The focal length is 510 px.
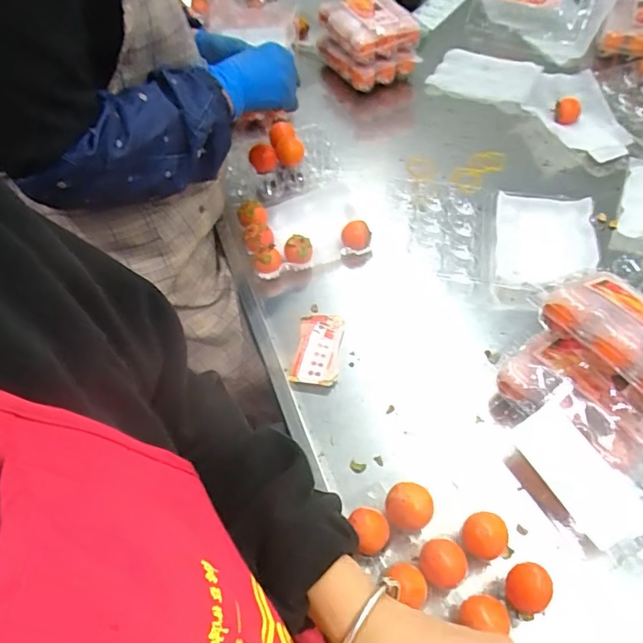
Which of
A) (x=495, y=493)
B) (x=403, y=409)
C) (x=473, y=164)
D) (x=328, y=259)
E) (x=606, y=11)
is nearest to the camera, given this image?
(x=495, y=493)

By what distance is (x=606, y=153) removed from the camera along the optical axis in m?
0.86

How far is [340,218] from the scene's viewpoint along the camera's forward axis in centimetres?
78.8

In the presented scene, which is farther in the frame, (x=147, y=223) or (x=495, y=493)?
(x=147, y=223)

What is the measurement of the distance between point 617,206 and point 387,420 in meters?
0.50

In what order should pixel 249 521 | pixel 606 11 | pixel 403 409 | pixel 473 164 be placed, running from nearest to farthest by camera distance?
pixel 249 521 < pixel 403 409 < pixel 473 164 < pixel 606 11

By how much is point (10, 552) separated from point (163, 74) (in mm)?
543

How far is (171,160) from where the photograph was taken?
22.03 inches

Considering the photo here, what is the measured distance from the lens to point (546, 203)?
2.541ft

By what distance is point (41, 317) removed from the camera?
22.8cm

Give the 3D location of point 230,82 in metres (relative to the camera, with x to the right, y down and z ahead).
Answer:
(-0.109, -0.286, 0.624)

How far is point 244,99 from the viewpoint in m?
0.64

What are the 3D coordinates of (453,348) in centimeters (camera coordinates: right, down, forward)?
(17.1, 3.6, 65.9)

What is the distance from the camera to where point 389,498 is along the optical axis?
1.671ft

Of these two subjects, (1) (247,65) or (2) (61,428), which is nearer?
(2) (61,428)

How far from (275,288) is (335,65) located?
1.665 ft

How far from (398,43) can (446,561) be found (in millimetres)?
855

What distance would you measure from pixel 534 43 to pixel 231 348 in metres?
0.90

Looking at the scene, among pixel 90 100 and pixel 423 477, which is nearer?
pixel 90 100

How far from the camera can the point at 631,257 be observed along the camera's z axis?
64.9 cm

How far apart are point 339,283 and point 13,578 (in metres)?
0.63

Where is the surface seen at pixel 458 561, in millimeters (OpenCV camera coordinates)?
(126, 221, 465)

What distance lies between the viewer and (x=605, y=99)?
36.37 inches
